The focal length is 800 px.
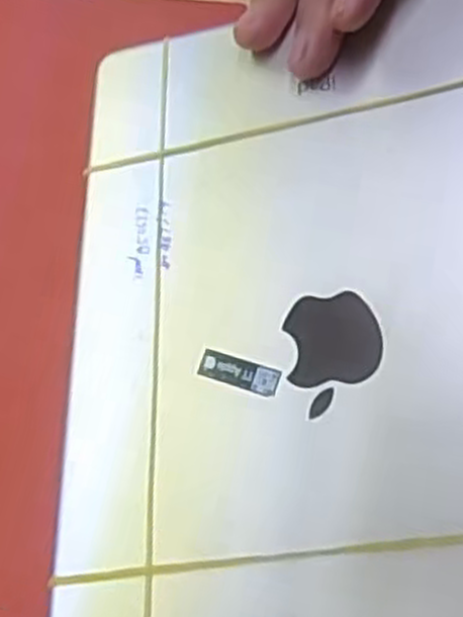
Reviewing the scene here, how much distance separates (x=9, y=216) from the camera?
0.902 feet

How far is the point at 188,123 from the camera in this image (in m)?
0.27

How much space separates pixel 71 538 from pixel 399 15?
188mm

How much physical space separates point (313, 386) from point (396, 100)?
91 millimetres

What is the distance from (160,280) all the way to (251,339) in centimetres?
3.7

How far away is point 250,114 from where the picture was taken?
25.8 cm

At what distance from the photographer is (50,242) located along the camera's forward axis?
0.881ft

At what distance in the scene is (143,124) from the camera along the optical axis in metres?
0.27

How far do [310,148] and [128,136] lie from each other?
0.07 metres

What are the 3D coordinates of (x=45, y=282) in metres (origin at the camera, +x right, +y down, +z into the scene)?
(-0.061, -0.009, 0.264)

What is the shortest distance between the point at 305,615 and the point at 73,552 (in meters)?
0.07

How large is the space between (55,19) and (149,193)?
97 millimetres

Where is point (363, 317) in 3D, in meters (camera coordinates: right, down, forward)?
(0.037, 0.002, 0.224)

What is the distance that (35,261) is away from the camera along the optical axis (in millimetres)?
267

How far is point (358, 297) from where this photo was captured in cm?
22.7

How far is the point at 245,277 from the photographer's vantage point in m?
0.24

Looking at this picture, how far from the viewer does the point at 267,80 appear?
0.26 meters

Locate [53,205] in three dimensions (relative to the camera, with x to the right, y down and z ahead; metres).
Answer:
(-0.061, -0.036, 0.273)
